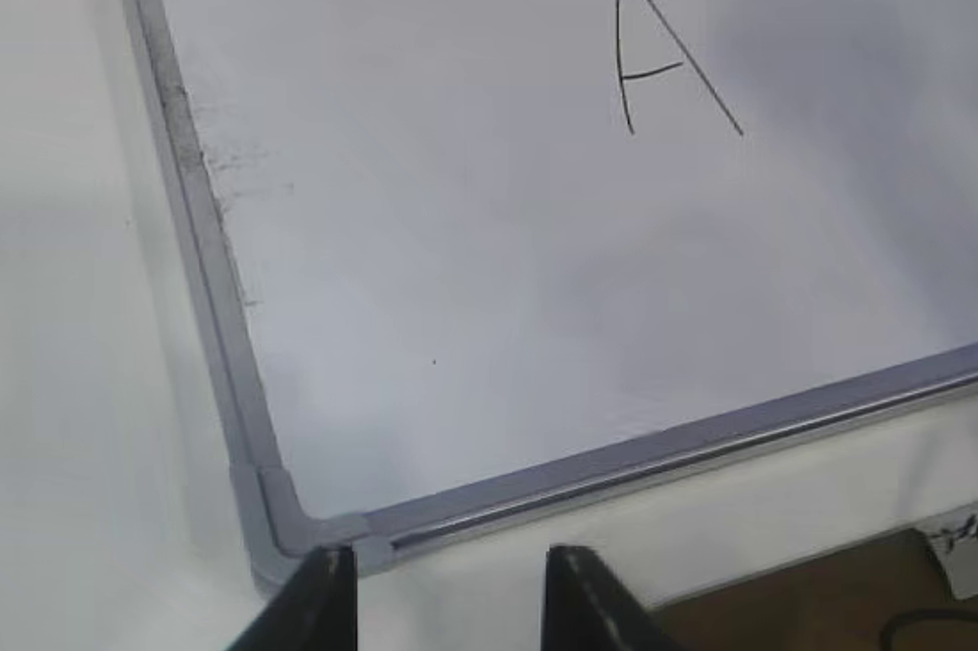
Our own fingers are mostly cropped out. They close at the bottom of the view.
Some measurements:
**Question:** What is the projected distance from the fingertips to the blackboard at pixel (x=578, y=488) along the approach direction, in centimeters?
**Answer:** 19.3 cm

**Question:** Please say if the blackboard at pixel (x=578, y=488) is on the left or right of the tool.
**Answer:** right

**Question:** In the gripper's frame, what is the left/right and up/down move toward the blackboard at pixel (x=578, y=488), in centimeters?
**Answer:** 5.0 cm to the right; 8.0 cm down

